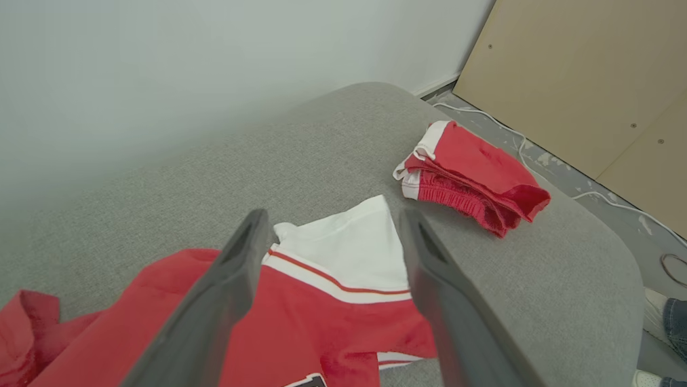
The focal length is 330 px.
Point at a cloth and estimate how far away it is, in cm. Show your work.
Pixel: (458, 174)
Edge pixels: (414, 149), (532, 220)
Apparent span = √((532 − 414)² + (220 − 149)²) = 138 px
Real span ≈ 13.9 cm
Distance = focal length × real span / apparent span = 330 × 13.9 / 138 = 33.2 cm
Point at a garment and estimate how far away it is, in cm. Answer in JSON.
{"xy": [332, 326], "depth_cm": 25.0}
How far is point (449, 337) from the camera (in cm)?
6.7
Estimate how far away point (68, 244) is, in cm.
28.5
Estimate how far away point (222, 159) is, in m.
0.386
